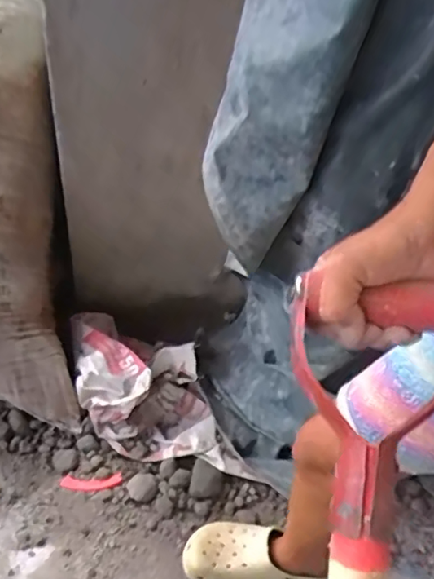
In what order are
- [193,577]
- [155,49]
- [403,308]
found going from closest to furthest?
[403,308] < [193,577] < [155,49]

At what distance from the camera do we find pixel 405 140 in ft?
2.26

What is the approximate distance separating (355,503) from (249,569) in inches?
24.41

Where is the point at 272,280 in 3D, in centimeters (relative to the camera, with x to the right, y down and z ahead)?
(8.7, -0.9, 96.2)

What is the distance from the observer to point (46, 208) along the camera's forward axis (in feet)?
3.64

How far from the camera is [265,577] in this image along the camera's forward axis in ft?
2.88

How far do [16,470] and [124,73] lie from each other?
734 mm

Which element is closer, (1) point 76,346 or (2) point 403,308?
(2) point 403,308

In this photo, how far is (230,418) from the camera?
3.666 ft

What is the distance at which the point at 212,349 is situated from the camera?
1.27 meters

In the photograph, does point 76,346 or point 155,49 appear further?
point 76,346

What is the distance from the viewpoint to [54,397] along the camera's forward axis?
1.05m

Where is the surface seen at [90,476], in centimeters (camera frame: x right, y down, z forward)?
(-24.0, 35.7, 103.2)

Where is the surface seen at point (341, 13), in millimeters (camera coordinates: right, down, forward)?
(114, -256, 609)

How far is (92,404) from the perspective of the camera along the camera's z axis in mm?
1039

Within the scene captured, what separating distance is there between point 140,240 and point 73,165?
0.21 m

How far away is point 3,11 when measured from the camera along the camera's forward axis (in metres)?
1.00

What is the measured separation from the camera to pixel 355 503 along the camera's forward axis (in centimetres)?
34.6

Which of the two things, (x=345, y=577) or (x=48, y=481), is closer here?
(x=345, y=577)

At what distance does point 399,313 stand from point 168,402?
834 millimetres

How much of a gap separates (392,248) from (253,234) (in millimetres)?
394

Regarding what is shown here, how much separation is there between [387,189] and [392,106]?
0.315 ft

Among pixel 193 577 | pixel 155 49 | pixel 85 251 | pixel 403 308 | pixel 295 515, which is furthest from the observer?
pixel 85 251
